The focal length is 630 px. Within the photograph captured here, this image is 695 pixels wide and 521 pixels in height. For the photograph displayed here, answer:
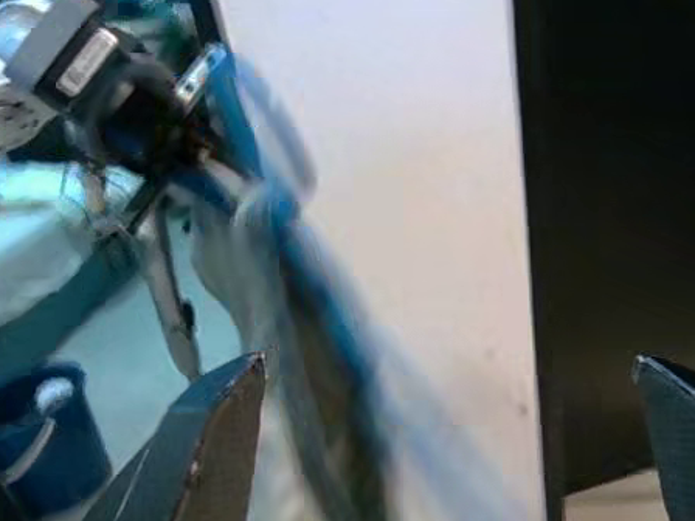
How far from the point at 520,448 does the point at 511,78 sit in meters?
0.526

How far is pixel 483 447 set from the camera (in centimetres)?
91.1

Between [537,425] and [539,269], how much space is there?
0.238m

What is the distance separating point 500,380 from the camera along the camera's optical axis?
2.871 ft

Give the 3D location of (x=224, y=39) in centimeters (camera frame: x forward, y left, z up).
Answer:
(72.1, 13.4, 24.2)

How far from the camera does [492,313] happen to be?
2.770 feet

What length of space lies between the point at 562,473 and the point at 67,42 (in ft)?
2.852

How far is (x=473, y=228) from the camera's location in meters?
0.808

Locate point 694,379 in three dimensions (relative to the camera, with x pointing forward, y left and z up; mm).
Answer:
(97, -56, -19)

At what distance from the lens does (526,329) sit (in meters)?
0.850

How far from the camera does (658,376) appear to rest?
0.338 ft

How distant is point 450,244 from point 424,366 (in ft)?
0.604

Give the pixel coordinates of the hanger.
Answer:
(314, 292)

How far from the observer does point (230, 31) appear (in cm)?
73.1

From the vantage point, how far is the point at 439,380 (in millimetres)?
885
